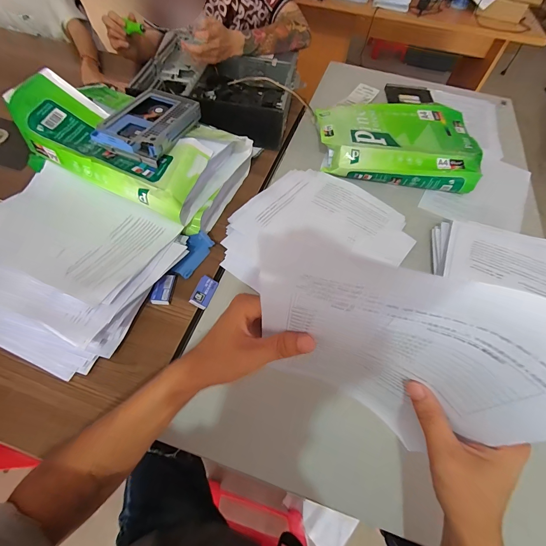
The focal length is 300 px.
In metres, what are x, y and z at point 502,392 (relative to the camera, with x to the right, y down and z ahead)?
(0.151, 0.079, 0.196)

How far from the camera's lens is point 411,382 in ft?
0.87

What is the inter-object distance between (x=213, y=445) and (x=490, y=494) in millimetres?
303

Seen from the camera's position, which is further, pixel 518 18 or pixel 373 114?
pixel 518 18

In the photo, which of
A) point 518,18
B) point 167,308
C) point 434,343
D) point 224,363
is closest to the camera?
point 434,343

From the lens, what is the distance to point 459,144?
2.326ft

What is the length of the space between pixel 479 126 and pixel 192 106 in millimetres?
844

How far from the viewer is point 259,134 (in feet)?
2.45

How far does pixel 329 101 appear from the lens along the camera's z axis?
3.072 feet

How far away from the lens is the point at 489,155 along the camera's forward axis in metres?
0.81

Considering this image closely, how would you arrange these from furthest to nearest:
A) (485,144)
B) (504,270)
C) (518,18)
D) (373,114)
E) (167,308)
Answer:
(518,18), (485,144), (373,114), (504,270), (167,308)

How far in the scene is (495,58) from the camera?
160.6 cm

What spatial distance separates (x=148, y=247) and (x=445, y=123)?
2.527 feet

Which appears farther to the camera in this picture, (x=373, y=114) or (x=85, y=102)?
(x=373, y=114)

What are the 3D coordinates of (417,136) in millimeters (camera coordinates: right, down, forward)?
(344, -326, 711)

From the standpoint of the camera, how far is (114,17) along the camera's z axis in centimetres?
75.1

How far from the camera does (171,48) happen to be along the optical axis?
2.859 ft

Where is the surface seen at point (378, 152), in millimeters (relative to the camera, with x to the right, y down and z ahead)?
(230, -262, 645)

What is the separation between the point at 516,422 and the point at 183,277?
46.1 cm

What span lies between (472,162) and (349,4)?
4.666 ft

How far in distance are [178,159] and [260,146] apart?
0.30 m

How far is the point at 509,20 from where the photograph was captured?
59.59 inches

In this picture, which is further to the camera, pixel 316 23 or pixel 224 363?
pixel 316 23
